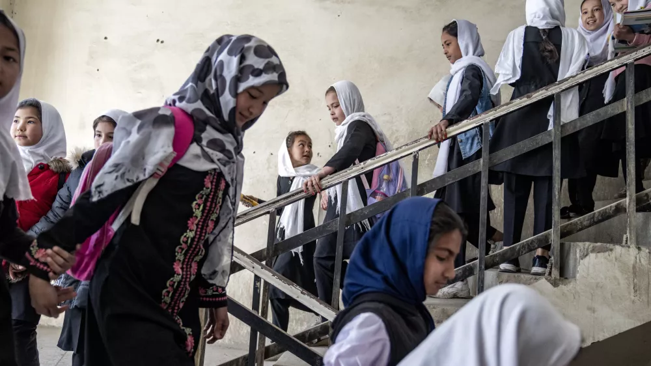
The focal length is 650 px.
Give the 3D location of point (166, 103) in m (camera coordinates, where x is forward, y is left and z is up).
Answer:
(1.91, 0.47, 0.24)

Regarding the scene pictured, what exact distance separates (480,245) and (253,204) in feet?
6.91

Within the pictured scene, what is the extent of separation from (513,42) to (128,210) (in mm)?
2548

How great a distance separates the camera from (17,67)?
5.27 ft

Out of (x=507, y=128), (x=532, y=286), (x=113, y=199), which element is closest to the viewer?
(x=113, y=199)

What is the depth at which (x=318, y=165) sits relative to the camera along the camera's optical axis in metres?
5.79

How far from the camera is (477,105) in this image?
3754 mm

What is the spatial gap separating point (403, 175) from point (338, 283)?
50.9 inches

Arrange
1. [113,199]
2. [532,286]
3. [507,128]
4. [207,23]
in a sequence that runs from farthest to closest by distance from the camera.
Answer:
[207,23], [507,128], [532,286], [113,199]

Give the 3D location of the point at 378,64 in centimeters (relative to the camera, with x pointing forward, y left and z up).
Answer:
(583, -48, 107)

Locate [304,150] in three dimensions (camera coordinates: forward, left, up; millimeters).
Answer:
(4934, 157, 251)

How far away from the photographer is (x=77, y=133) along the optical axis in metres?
6.44

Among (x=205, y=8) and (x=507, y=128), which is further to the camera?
(x=205, y=8)

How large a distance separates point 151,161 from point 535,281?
1.87 metres

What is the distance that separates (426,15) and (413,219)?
4.54 m

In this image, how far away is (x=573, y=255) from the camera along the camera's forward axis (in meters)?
2.81

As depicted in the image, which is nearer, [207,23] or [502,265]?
[502,265]

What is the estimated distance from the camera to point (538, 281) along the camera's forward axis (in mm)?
2779

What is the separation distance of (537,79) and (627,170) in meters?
0.83

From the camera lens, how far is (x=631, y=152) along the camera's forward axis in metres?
2.89

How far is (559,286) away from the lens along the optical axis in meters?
2.74

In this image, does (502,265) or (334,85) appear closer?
(502,265)

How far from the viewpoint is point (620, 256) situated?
8.78ft
